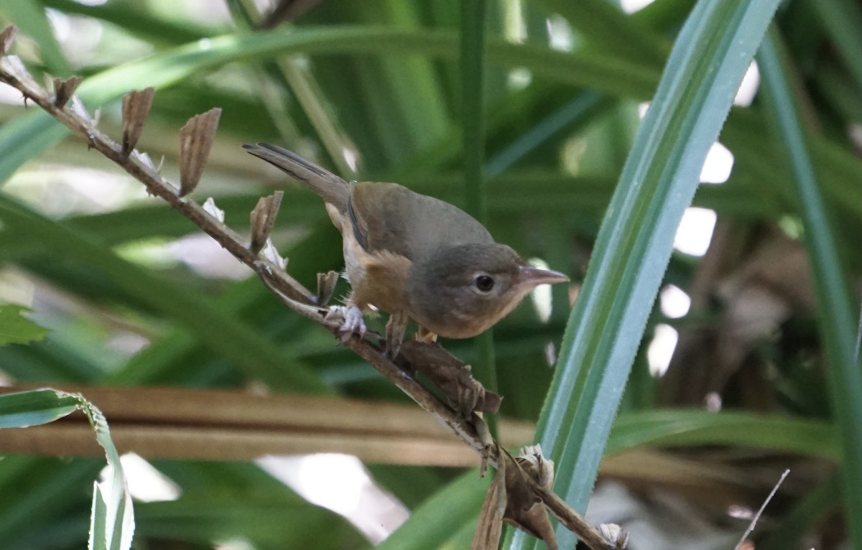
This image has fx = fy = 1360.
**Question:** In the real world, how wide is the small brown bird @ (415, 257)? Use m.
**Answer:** Roughly 0.050 metres.

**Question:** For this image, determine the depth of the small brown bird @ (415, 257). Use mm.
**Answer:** The small brown bird @ (415, 257) sits about 452 millimetres away.

